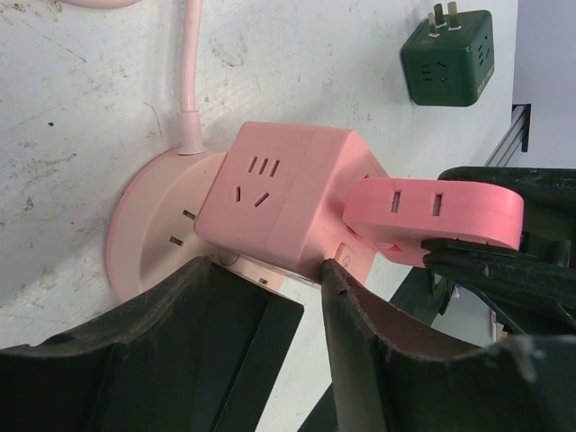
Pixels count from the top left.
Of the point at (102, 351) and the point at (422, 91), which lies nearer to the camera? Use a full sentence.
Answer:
Between the point at (102, 351) and the point at (422, 91), the one closer to the camera is the point at (102, 351).
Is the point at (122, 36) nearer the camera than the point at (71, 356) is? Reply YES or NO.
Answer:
NO
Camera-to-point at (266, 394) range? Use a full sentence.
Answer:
The camera depth at the point at (266, 394) is 0.173 metres.
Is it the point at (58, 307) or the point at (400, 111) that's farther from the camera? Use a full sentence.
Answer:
Comparing the point at (400, 111) and the point at (58, 307), the more distant object is the point at (400, 111).
